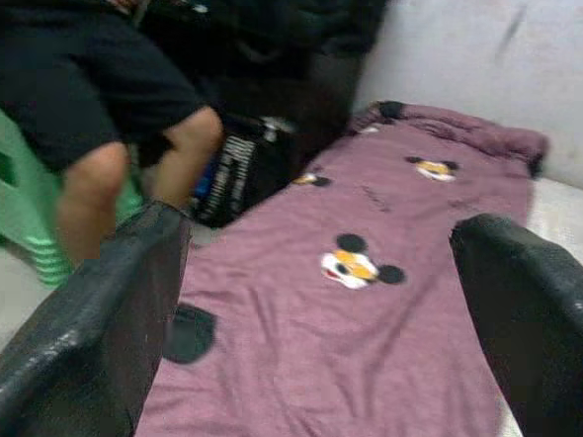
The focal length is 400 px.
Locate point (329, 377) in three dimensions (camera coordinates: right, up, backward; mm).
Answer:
(46, -190, -491)

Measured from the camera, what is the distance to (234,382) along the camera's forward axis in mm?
476

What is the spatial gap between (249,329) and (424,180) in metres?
0.618

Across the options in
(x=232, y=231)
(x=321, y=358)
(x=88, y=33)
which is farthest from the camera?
(x=88, y=33)

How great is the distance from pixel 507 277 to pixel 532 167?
1221 mm

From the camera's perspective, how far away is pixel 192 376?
1.570 feet

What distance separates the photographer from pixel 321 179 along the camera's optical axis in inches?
36.26

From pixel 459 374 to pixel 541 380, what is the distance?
514 mm

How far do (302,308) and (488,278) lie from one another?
20.02 inches

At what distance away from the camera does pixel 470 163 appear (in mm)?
1077

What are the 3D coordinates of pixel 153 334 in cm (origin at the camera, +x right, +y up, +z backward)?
(-2.6, -2.2, -7.8)

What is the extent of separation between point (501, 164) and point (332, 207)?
0.571 m

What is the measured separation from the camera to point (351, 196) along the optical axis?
0.873 m

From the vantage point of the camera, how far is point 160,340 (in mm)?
83

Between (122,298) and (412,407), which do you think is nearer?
(122,298)

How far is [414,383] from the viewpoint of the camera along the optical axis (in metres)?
0.498

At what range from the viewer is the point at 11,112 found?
2.557 ft

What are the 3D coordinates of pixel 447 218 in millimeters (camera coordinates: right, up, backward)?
(327, 2, -847)

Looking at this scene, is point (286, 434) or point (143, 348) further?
point (286, 434)

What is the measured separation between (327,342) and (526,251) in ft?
1.596

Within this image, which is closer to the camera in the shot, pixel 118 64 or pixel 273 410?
pixel 273 410

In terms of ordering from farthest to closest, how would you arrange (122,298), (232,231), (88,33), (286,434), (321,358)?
(88,33) > (232,231) > (321,358) > (286,434) > (122,298)

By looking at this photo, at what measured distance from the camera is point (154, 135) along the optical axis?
1.019m
